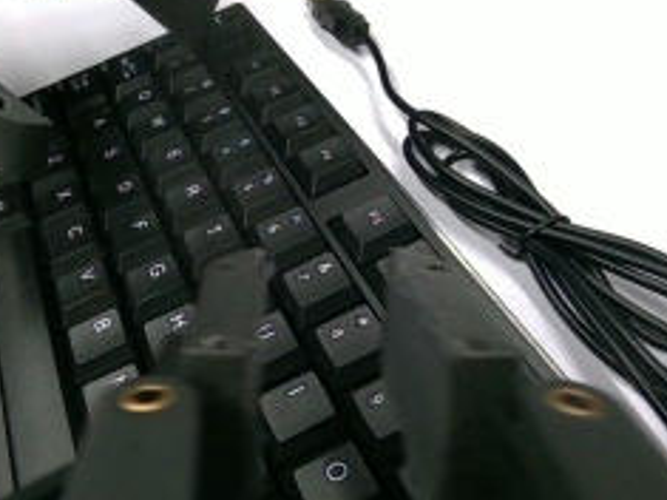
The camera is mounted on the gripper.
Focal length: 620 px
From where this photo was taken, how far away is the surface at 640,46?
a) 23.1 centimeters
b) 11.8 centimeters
a
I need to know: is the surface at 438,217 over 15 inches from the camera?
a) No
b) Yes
a
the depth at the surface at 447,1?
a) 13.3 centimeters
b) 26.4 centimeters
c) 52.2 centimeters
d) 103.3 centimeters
b
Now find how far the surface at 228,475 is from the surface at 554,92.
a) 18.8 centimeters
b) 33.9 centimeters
a
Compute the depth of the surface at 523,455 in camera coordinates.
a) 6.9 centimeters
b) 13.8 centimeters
a
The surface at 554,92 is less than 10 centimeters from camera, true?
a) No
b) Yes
a
